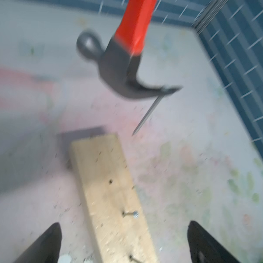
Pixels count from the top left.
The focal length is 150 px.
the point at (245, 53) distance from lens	53.6 centimetres
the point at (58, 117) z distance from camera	25.1 centimetres
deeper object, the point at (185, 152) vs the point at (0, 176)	The point at (185, 152)
